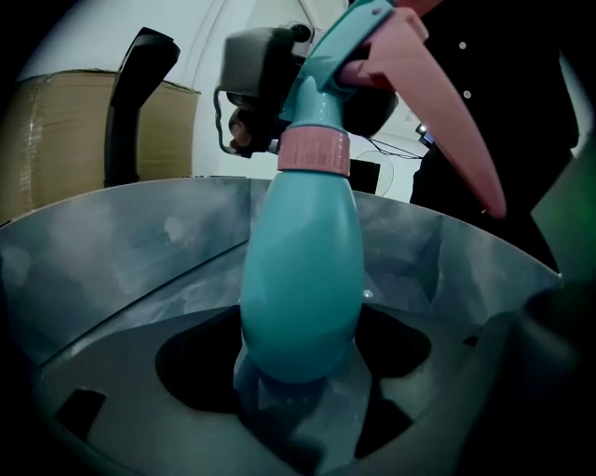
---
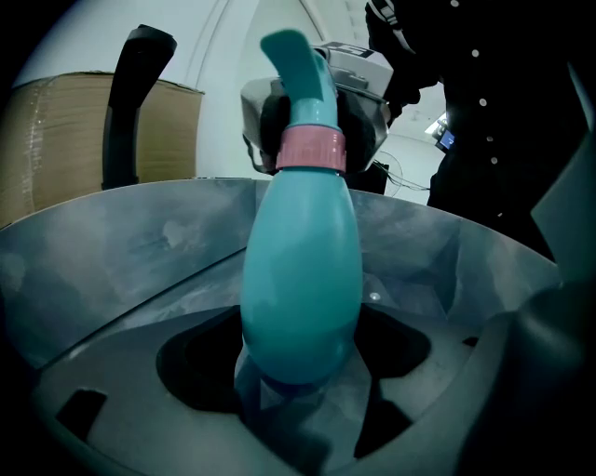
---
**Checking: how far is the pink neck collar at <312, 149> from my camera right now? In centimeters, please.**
5.3 centimeters.

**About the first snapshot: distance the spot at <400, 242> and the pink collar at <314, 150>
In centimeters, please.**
23.1 centimeters.

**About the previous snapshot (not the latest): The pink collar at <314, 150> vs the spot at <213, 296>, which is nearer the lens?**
The pink collar at <314, 150>.

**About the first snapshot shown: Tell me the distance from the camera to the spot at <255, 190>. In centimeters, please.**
27.2 centimeters.

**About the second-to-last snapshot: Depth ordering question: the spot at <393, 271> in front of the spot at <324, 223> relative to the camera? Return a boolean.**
False

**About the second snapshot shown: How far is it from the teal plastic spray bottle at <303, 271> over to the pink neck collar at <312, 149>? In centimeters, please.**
4.9 centimeters.

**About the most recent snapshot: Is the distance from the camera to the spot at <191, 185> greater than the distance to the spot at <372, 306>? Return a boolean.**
True

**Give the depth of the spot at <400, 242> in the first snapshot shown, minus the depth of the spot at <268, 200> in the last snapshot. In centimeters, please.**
14.7 centimeters.

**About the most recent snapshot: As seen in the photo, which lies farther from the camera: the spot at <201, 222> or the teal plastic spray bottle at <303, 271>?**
The spot at <201, 222>.

